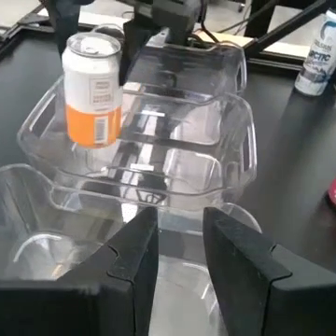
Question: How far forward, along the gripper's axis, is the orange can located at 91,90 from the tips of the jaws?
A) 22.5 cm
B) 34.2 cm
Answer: A

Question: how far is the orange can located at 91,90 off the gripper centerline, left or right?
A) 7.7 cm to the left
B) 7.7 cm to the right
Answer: A

